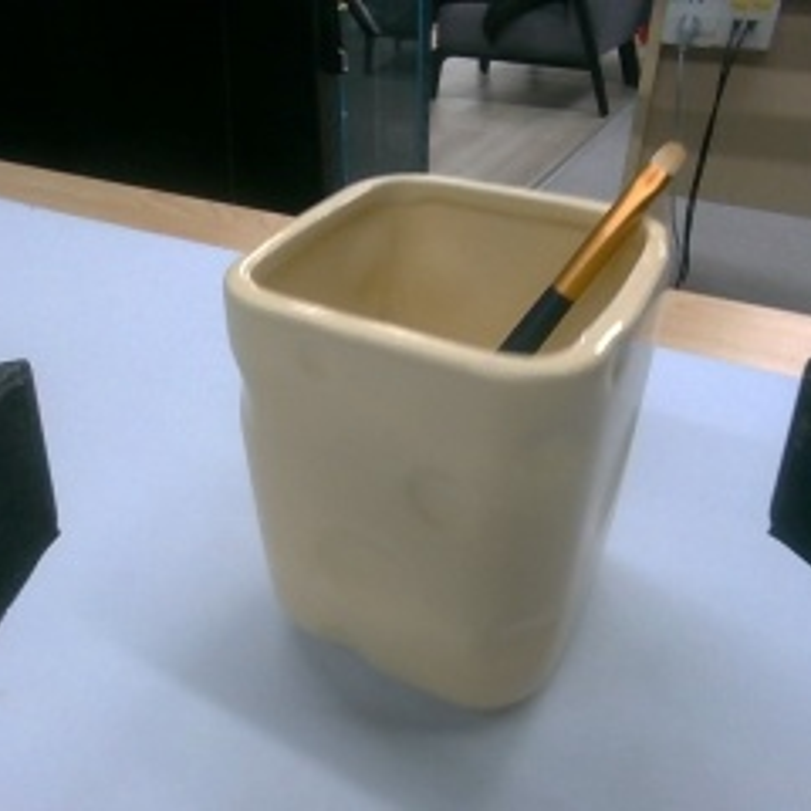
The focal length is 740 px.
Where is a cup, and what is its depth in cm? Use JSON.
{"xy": [451, 457], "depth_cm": 14.6}
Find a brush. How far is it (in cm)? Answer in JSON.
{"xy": [589, 255], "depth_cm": 17.5}
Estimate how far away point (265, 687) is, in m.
0.201
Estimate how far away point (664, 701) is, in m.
0.192
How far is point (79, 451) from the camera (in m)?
0.289
